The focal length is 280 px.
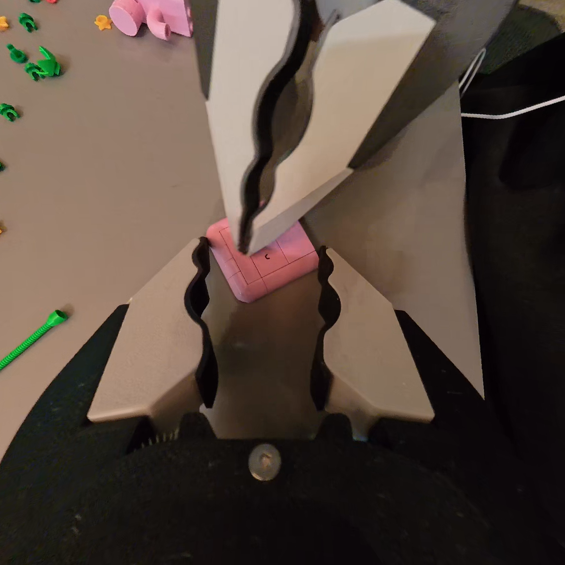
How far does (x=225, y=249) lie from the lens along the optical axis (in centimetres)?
14.2

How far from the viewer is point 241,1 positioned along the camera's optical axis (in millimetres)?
78

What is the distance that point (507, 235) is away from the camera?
0.505ft

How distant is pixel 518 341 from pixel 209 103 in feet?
0.58

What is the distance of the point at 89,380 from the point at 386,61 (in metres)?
0.12

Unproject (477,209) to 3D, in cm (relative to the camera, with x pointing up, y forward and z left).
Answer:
(4.3, 16.6, -11.3)

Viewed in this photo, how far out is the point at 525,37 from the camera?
0.925 feet

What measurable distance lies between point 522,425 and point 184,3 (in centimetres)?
29.0

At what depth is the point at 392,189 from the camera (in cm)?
17.0

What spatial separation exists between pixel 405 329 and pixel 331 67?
0.268ft

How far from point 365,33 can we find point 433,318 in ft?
0.44

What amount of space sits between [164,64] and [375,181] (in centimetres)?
15.2

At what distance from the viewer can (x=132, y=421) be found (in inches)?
2.36

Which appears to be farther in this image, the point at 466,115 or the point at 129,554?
the point at 466,115

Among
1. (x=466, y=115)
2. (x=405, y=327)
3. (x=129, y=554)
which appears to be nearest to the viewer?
(x=129, y=554)

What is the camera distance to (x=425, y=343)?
82 millimetres

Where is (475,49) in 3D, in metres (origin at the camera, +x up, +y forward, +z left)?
(0.060, 0.071, -0.049)

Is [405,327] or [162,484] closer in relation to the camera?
[162,484]

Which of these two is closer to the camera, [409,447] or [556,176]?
[409,447]

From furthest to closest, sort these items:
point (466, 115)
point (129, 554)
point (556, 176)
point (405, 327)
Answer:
point (466, 115) > point (556, 176) > point (405, 327) > point (129, 554)

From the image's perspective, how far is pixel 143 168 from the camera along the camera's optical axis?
15.2 centimetres

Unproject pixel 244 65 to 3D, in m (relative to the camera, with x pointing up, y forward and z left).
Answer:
(0.071, 0.087, 0.013)

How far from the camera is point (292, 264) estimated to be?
5.71 inches
